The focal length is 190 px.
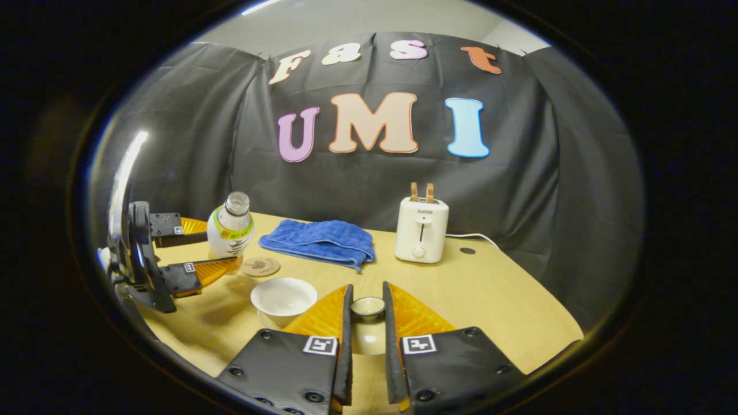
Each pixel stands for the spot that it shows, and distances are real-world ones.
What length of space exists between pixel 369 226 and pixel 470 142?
23.09 inches

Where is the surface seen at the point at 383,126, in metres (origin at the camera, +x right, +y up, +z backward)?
(0.053, 0.393, -0.674)

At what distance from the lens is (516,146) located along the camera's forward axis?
52.1 centimetres

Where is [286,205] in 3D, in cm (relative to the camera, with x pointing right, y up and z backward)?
(-44.1, 3.7, -89.8)

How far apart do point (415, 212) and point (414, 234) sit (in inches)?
2.41

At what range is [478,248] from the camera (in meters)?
0.577

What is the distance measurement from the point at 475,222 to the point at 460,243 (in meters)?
0.116

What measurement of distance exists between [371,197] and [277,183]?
20.65 inches

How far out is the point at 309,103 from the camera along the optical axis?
2.380ft

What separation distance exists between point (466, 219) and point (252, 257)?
744 millimetres

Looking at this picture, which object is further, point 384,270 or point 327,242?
point 327,242

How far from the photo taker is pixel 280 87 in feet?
2.462

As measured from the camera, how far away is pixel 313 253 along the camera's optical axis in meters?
0.449

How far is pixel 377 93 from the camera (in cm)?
63.8

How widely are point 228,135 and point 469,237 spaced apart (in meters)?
1.402

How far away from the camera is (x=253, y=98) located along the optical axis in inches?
29.58

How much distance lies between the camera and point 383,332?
0.084m

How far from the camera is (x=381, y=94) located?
636 millimetres

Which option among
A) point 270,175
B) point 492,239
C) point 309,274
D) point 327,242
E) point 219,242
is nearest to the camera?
point 219,242

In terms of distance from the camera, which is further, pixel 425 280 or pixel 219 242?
pixel 425 280

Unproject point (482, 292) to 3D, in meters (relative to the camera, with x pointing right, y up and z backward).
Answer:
(0.243, -0.197, -0.306)

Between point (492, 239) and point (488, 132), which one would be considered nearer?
point (488, 132)

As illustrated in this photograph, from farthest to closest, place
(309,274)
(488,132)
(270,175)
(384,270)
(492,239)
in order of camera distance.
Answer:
(270,175)
(492,239)
(488,132)
(384,270)
(309,274)
